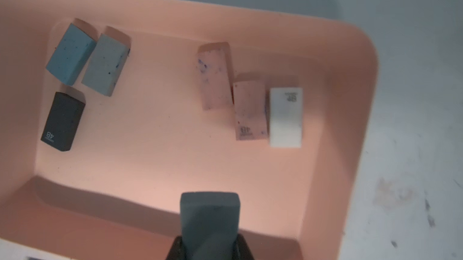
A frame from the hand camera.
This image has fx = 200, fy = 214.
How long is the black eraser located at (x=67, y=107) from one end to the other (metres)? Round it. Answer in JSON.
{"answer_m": 0.05}
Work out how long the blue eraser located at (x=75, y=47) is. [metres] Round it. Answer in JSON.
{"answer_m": 0.05}
